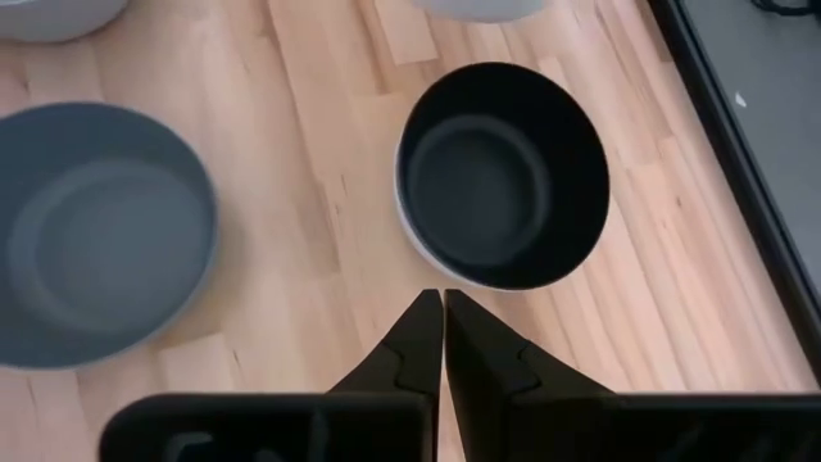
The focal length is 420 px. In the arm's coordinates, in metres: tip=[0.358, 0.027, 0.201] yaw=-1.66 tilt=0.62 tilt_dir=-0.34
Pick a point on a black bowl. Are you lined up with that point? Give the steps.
Black bowl: at (503, 180)
Spot straight below the gripper: (373, 324)
Gap right in the image ≈ 0.104 m
Gap up in the image ≈ 0.117 m
Image right, in the arm's axes = (cos(yaw), sin(yaw)) = (cos(-1.66), sin(-1.66)) = (-0.089, -0.996)
Image up, in the arm's axes = (-sin(yaw), cos(yaw)) = (0.996, -0.089)
Move = gap right × image right + gap up × image up = 0.104 × (-0.089, -0.996) + 0.117 × (0.996, -0.089) = (0.107, -0.114) m
New position = tip + move = (0.358, 0.027) + (0.107, -0.114) = (0.465, -0.087) m
Distance to move = √(0.107² + (-0.114)²) = 0.156 m
Lined up (within 0.02 m)? 0.156 ≥ 0.02, so no
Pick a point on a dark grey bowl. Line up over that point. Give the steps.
Dark grey bowl: at (109, 200)
Spot straight below the gripper: (373, 324)
Gap right in the image ≈ -0.193 m
Gap up in the image ≈ 0.084 m
Image right, in the arm's axes = (cos(yaw), sin(yaw)) = (cos(-1.66), sin(-1.66)) = (-0.089, -0.996)
Image up, in the arm's axes = (-sin(yaw), cos(yaw)) = (0.996, -0.089)
Move = gap right × image right + gap up × image up = -0.193 × (-0.089, -0.996) + 0.084 × (0.996, -0.089) = (0.101, 0.185) m
New position = tip + move = (0.358, 0.027) + (0.101, 0.185) = (0.459, 0.212) m
Distance to move = √(0.101² + 0.185²) = 0.211 m
Already lined up (within 0.02 m)? 0.211 ≥ 0.02, so no
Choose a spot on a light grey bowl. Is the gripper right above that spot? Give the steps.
Light grey bowl: at (35, 19)
Spot straight below the gripper: (373, 324)
Gap right in the image ≈ -0.240 m
Gap up in the image ≈ 0.201 m
Image right, in the arm's axes = (cos(yaw), sin(yaw)) = (cos(-1.66), sin(-1.66)) = (-0.089, -0.996)
Image up, in the arm's axes = (-sin(yaw), cos(yaw)) = (0.996, -0.089)
Move = gap right × image right + gap up × image up = -0.240 × (-0.089, -0.996) + 0.201 × (0.996, -0.089) = (0.222, 0.221) m
New position = tip + move = (0.358, 0.027) + (0.222, 0.221) = (0.580, 0.248) m
Distance to move = √(0.222² + 0.221²) = 0.313 m
Lined up (within 0.02 m)? 0.313 ≥ 0.02, so no
